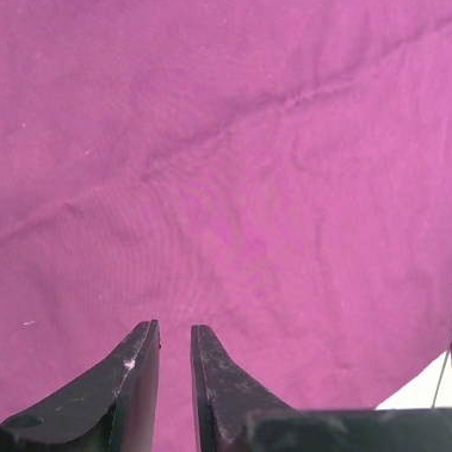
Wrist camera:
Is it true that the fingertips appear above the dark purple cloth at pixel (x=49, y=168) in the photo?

nope

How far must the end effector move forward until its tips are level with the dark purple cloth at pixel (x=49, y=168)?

154 millimeters

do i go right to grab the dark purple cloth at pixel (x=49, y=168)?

nope

